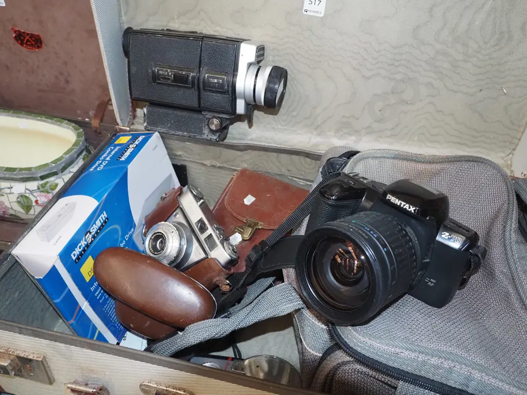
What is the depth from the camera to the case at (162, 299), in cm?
45.5
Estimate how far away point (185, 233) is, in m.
0.513
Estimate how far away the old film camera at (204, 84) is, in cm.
61.4
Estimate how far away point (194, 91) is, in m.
0.585
